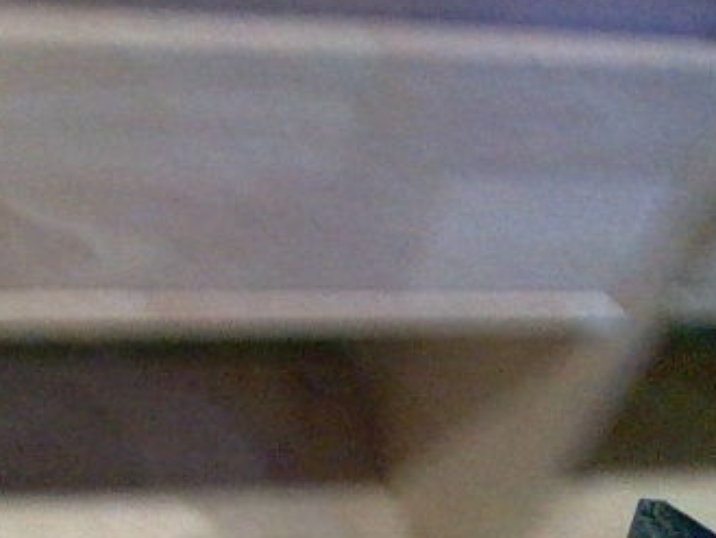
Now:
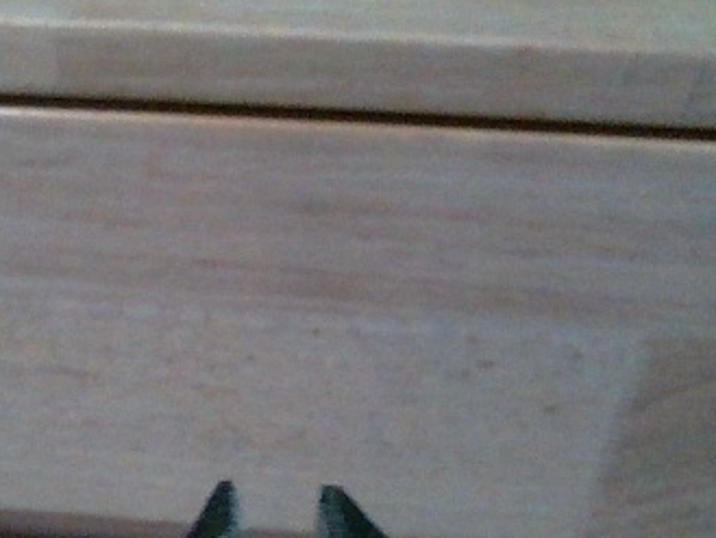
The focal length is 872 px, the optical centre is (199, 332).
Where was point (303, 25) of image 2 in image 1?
out of view
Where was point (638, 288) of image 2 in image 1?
out of view
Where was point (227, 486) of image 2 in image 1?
on the gripper
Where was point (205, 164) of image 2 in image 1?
out of view
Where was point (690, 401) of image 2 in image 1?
out of view
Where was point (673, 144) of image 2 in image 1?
out of view
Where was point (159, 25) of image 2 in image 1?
out of view
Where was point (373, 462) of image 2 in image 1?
out of view
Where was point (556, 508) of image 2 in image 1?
out of view
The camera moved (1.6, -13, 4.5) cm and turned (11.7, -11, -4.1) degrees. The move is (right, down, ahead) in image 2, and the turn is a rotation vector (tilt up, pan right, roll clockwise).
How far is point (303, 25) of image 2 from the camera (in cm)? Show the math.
Match in image 1: out of view, so can't triangulate
Estimated depth ≈ 19.4 cm
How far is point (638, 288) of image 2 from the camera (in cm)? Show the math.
Match in image 1: out of view, so can't triangulate
Estimated depth ≈ 21.3 cm
